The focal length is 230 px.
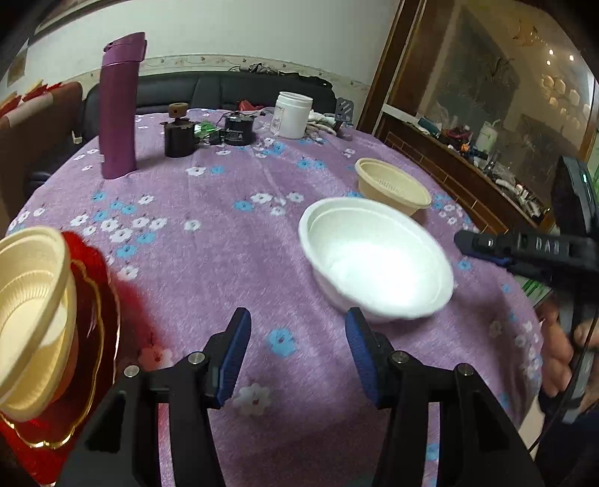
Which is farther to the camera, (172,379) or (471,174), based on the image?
(471,174)

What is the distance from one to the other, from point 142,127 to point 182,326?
0.536 meters

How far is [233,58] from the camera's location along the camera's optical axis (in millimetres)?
1130

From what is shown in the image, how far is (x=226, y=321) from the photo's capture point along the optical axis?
0.546ft

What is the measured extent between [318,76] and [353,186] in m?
1.606

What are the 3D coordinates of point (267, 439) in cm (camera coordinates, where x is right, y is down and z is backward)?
(-2.0, 11.9, -10.9)

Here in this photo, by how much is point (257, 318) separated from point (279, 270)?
5.7 cm

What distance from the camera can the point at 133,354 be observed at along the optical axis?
12.2 cm

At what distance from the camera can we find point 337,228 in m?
0.230

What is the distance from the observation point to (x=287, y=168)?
1.200 ft

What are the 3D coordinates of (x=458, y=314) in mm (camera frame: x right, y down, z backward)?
(196, 77, -226)

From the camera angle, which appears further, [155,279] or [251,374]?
[155,279]

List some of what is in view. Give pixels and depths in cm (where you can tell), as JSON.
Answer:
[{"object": "white bowl", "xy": [374, 258], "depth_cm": 23.2}, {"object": "red plate", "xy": [93, 337]}]

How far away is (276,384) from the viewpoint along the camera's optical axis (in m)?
0.140

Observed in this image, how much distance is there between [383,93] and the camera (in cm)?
135.5

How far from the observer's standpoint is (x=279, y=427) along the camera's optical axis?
0.117 metres

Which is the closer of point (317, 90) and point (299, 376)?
point (299, 376)

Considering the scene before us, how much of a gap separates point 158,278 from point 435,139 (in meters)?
1.299
